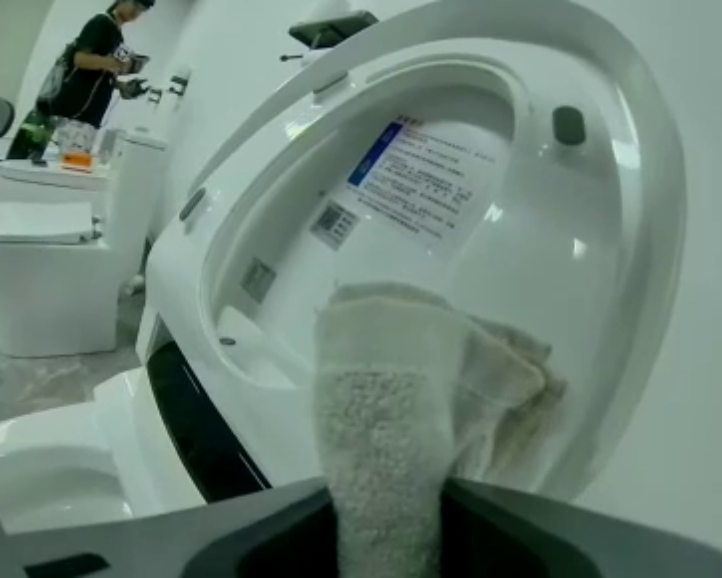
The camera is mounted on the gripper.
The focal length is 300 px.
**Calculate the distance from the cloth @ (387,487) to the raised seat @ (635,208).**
21.9 cm

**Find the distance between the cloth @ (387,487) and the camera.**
5.4 cm

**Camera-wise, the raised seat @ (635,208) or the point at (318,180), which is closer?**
the raised seat @ (635,208)

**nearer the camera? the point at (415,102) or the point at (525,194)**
the point at (525,194)

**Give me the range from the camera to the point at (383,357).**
6.6 cm

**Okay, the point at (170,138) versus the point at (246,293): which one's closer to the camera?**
the point at (246,293)

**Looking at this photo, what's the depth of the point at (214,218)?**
26.6 cm

